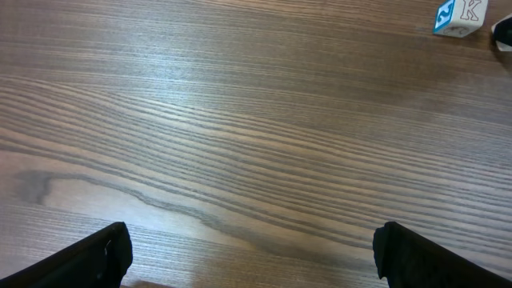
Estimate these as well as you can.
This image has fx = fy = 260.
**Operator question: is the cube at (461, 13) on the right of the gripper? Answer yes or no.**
Yes

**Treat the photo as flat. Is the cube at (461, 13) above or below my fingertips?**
Above

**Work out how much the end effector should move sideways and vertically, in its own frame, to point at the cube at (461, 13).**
199 millimetres to the right; 77 millimetres up

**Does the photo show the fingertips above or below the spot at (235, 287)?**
Above

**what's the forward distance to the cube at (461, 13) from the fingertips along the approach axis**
Roughly 210 millimetres

